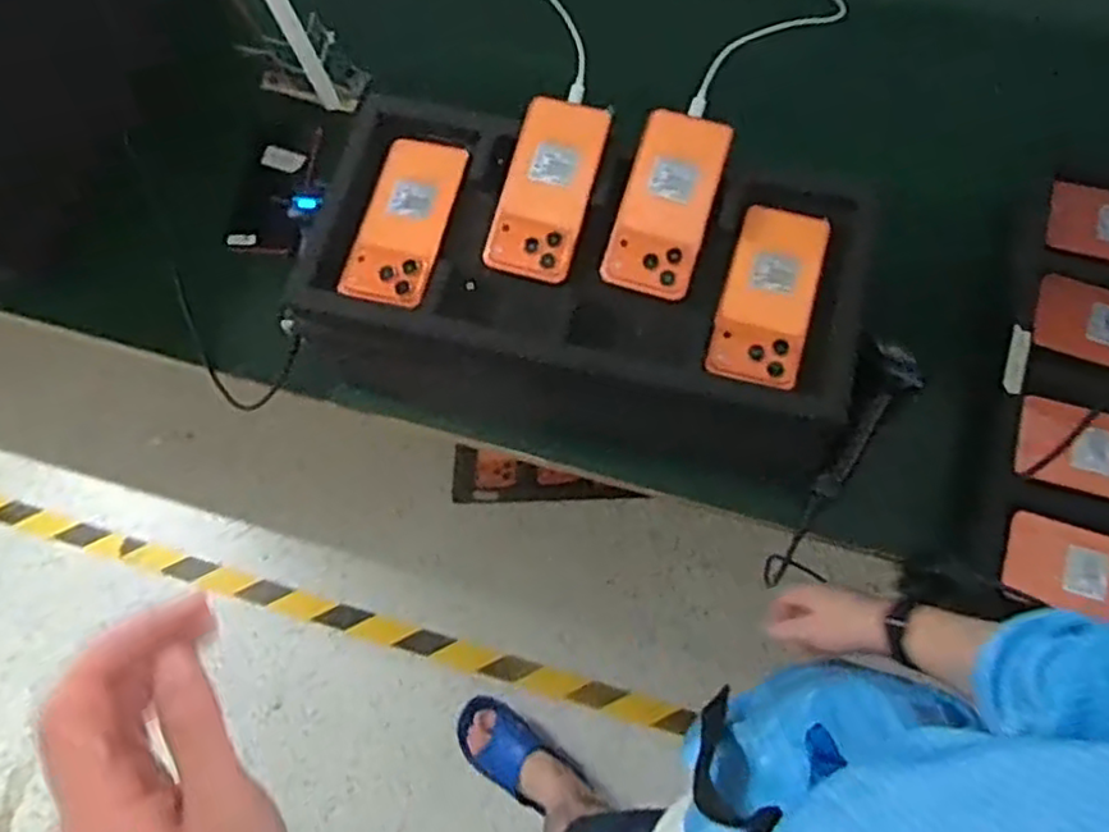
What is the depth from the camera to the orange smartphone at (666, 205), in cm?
72.7
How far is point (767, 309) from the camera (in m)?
0.707
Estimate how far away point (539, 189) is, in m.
0.736
